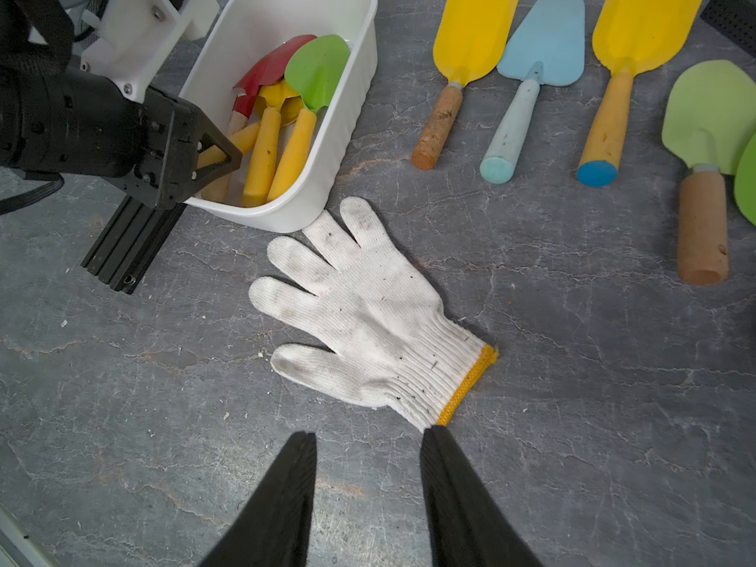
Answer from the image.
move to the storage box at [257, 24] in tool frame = Left 12.7 centimetres, up 16.2 centimetres, forward 36.8 centimetres
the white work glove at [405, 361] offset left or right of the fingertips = Right 2.7 centimetres
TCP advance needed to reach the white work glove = 13.1 centimetres
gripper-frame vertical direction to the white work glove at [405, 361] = Down
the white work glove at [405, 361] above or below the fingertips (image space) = Above
